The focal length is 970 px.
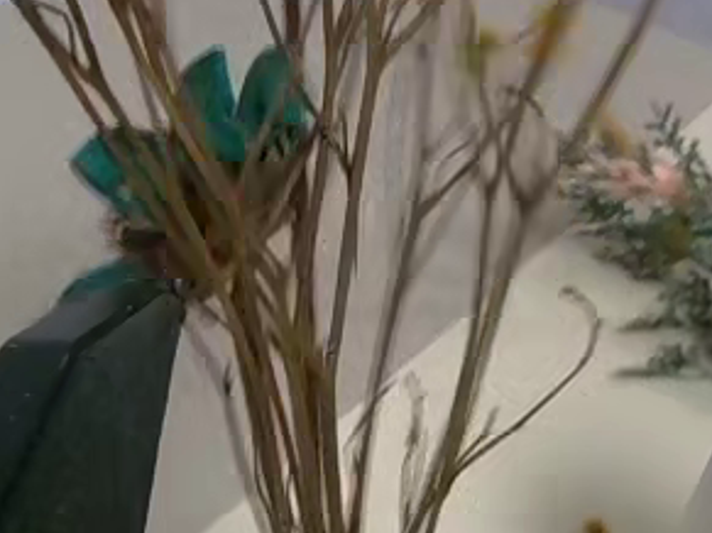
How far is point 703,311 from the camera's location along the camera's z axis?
41.7cm

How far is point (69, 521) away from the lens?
0.245 ft

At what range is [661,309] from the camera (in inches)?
17.09

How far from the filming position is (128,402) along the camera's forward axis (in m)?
0.089

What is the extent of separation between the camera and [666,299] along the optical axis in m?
0.436

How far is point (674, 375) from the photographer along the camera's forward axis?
40.0cm

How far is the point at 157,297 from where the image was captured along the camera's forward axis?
9.8cm

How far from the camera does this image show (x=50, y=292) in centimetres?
39.8

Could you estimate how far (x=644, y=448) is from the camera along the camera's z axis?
362 mm
